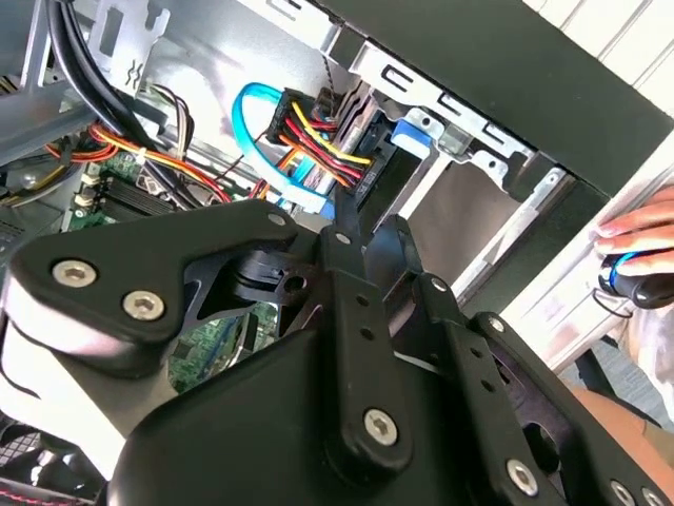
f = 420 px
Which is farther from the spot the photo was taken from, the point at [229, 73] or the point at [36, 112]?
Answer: The point at [229, 73]
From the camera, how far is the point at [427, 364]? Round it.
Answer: Roughly 9 centimeters
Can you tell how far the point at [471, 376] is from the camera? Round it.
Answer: Roughly 9 centimeters
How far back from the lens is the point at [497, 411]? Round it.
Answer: Roughly 8 centimeters
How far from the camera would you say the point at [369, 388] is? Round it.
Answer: Roughly 7 centimeters
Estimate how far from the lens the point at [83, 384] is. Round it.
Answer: Roughly 6 centimeters
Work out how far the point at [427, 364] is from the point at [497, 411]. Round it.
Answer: Roughly 2 centimeters
